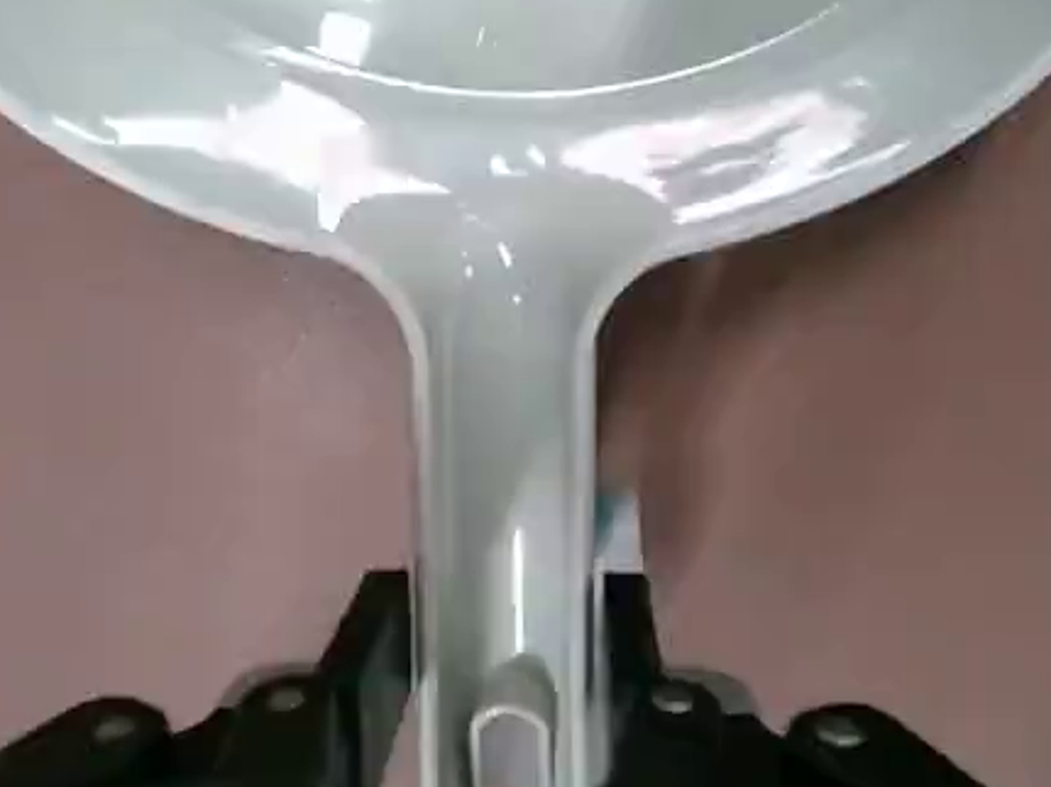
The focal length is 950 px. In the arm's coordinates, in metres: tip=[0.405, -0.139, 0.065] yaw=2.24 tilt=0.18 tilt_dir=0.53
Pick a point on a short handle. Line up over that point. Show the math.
Short handle: pixel (507, 521)
Spot straight below the gripper: (509, 621)
Gap right in the picture ≈ 0.001 m
Gap up in the picture ≈ 0.024 m
Picture right, in the arm's axes = (cos(yaw), sin(yaw)) = (cos(2.24), sin(2.24)) = (-0.620, 0.784)
Picture up, in the arm's axes = (-sin(yaw), cos(yaw)) = (-0.784, -0.620)
Move = gap right × picture right + gap up × picture up = 0.001 × (-0.620, 0.784) + 0.024 × (-0.784, -0.620) = (-0.019, -0.014) m
New position = tip + move = (0.405, -0.139) + (-0.019, -0.014) = (0.386, -0.153) m
Distance to move = √((-0.019)² + (-0.014)²) = 0.024 m
Already lined up (within 0.02 m)? 0.024 ≥ 0.02, so no
